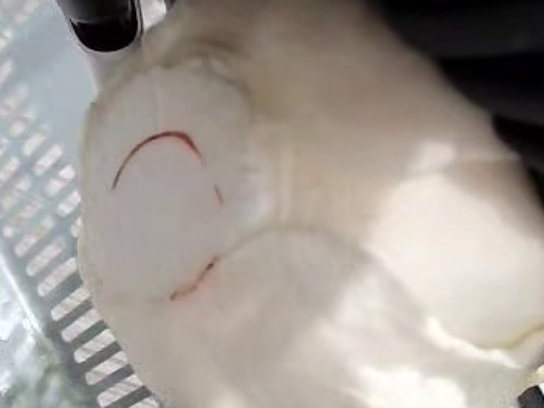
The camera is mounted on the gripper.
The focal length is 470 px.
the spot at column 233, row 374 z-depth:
74 millimetres
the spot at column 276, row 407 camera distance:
73 millimetres
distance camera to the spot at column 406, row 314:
67 millimetres
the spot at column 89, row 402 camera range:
274 millimetres
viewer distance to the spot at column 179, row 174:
74 millimetres
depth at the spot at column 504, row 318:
74 millimetres
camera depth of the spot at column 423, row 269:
67 millimetres
